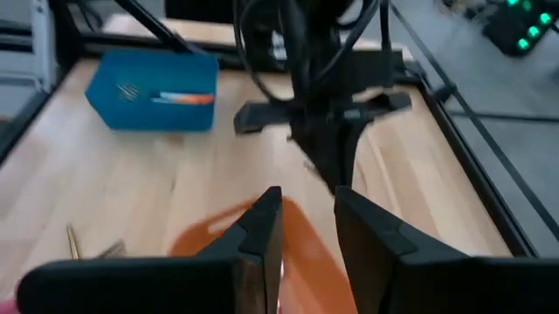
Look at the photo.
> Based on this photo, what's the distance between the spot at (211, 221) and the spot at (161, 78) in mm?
roughly 348 millimetres
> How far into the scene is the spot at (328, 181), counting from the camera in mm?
I'd say 280 millimetres.
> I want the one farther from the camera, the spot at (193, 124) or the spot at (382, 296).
The spot at (193, 124) sits farther back.
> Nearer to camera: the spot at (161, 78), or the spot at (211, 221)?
Going with the spot at (211, 221).
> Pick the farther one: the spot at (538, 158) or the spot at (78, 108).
The spot at (538, 158) is further away.
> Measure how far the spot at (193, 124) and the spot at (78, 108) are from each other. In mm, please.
They're about 200 millimetres apart.
